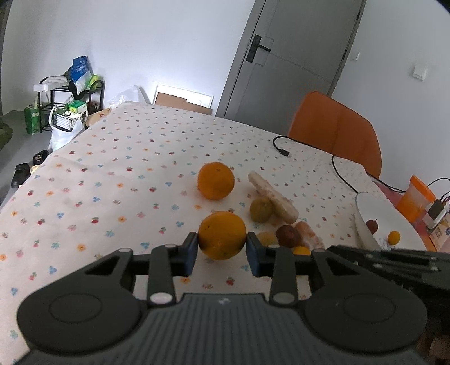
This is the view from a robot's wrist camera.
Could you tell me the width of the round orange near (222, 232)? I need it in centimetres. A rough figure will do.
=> roughly 3 cm
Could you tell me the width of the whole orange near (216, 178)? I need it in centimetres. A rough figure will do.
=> roughly 4 cm
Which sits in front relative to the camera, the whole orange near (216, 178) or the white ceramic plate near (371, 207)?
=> the whole orange
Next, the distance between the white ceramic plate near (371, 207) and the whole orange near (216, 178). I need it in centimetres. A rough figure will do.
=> roughly 29 cm
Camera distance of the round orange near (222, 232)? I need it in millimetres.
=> roughly 141 mm
